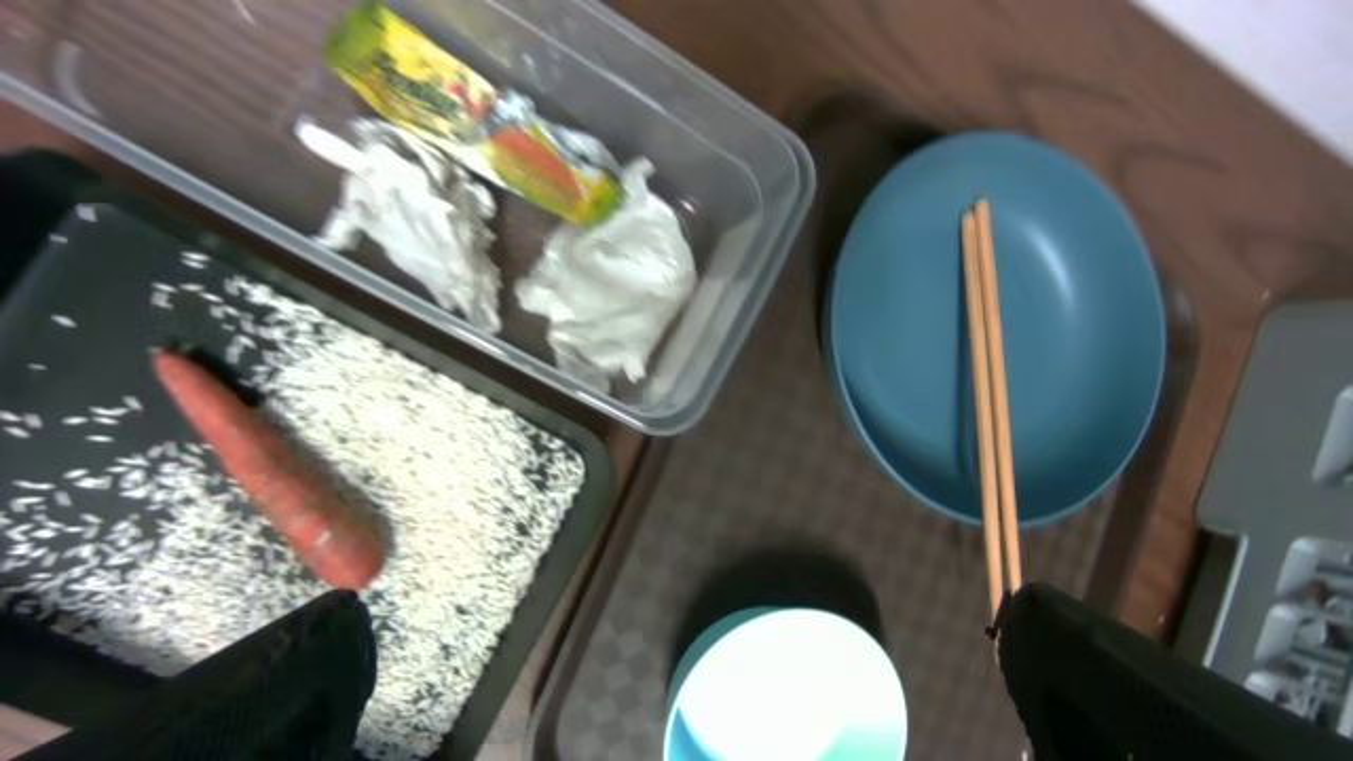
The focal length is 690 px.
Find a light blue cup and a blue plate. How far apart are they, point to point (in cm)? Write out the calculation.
Light blue cup: pixel (787, 685), depth ≈ 35.6 cm
Blue plate: pixel (1083, 307), depth ≈ 39.9 cm
Offset in the image plane ≈ 27.0 cm
Depth offset = 39.9 - 35.6 = 4.3 cm
Straight-line distance = √(offset in the image plane² + depth offset²) = √(27.0² + 4.3²) = 27.3 cm
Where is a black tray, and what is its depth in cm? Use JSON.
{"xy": [123, 244], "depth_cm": 29.4}
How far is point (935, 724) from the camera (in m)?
0.384
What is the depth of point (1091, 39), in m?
0.436
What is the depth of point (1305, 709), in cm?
35.2
